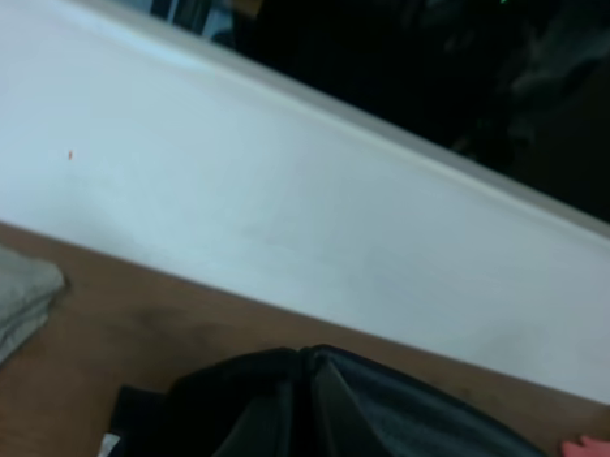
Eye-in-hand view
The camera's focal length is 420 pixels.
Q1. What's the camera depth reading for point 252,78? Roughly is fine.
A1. 54cm

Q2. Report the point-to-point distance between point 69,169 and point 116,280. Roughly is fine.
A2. 18cm

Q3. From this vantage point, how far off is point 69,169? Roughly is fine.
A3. 60cm

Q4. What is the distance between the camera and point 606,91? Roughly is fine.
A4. 69cm

